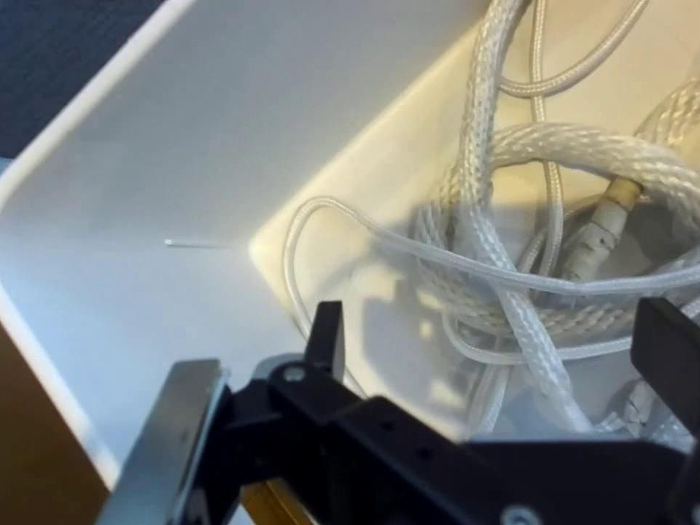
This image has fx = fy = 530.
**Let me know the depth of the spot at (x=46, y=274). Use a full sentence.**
The spot at (x=46, y=274) has a depth from the camera of 7.5 in.

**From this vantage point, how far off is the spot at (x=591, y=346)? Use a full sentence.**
The picture puts the spot at (x=591, y=346) at a depth of 9.9 in.

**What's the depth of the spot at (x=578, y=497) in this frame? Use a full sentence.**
The camera is separated from the spot at (x=578, y=497) by 3.1 in.

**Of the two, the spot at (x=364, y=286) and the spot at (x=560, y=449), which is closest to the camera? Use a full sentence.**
Looking at the spot at (x=364, y=286) and the spot at (x=560, y=449), the camera sits closer to the spot at (x=560, y=449).

